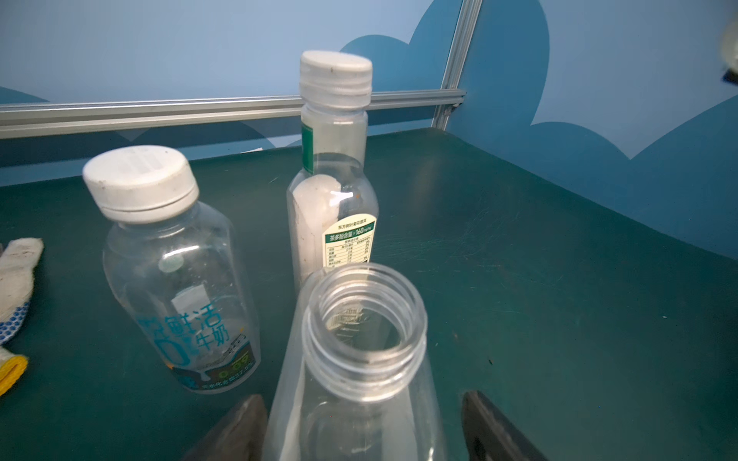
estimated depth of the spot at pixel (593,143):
52.2 cm
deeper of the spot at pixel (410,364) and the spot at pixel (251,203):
The spot at pixel (251,203)
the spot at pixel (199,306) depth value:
13.7 cm
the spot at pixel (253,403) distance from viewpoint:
8.7 cm
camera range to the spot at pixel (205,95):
44.5 cm
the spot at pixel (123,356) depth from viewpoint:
21.0 cm
